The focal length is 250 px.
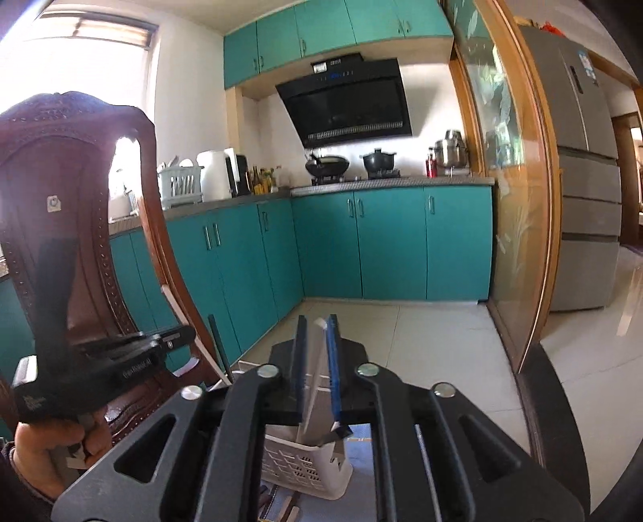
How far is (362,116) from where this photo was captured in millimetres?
1562

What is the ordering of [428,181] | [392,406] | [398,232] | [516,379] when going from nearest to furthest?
[392,406] < [516,379] < [428,181] < [398,232]

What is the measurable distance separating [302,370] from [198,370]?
1.222 feet

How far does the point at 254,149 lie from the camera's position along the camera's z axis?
1945mm

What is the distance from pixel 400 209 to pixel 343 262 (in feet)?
1.603

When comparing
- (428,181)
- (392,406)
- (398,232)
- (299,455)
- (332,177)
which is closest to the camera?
(392,406)

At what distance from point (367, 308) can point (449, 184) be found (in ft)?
2.974

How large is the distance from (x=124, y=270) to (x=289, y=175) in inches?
65.85

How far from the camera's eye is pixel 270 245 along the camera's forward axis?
1362 mm

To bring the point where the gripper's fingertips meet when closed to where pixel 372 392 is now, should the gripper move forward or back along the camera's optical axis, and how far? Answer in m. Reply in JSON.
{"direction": "back", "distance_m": 0.060}

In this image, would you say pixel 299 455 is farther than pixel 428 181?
No

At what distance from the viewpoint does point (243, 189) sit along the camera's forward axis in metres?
1.259

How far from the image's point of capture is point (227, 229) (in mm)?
1052

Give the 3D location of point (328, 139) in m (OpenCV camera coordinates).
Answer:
(0.076, -0.947, 1.775)

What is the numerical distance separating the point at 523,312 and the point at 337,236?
3.738ft

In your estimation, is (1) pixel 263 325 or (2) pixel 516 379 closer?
(2) pixel 516 379

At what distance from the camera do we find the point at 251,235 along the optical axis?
3.963 ft

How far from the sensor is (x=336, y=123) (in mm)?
1655

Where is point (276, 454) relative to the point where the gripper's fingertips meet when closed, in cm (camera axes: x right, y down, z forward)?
(-4.1, 14.7, 5.0)

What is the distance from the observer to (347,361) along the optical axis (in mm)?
87

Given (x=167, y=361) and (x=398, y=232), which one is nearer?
(x=167, y=361)

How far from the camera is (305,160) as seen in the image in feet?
6.418

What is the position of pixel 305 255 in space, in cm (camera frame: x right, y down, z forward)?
(-8.5, -3.1, 165.8)

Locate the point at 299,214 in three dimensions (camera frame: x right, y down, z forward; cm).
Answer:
(-12.2, -29.8, 158.7)

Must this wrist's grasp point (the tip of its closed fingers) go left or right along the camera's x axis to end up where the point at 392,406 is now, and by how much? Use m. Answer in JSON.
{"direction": "right", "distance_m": 0.020}

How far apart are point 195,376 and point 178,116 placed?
1612 millimetres

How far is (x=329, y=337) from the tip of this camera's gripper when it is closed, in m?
0.024
